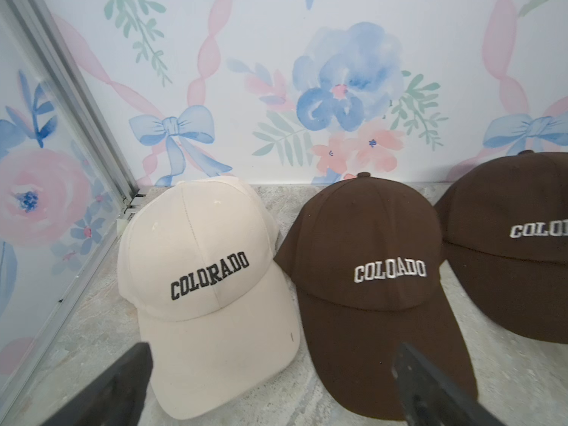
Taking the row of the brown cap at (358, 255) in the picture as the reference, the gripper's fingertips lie below it.
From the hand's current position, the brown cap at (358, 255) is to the right.
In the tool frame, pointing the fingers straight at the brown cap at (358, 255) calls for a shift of 0.085m right and 0.067m down.
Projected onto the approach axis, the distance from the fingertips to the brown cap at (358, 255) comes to 0.145m.
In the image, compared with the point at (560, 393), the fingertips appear higher.
